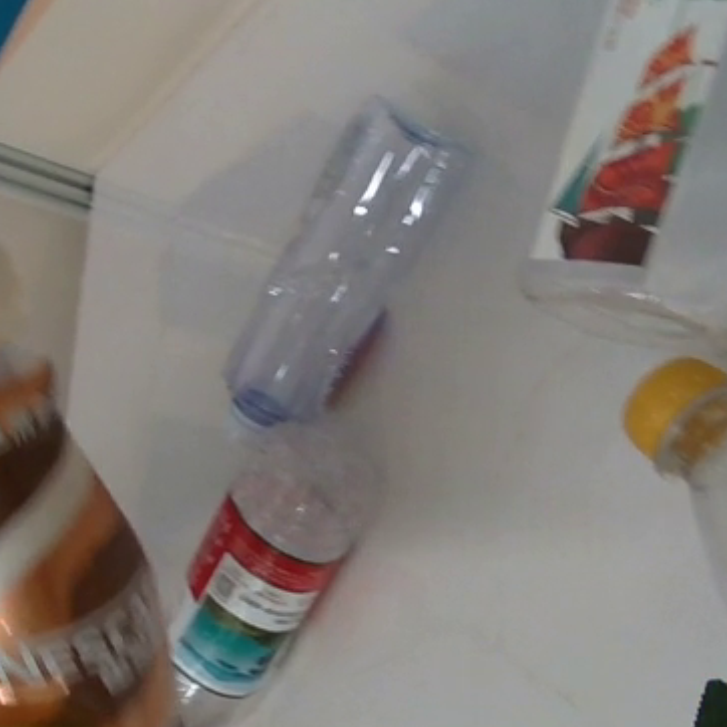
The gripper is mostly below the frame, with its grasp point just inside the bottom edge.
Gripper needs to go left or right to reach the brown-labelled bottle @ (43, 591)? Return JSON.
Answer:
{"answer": "left"}
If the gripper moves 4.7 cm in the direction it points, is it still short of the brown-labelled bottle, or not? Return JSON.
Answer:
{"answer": true}
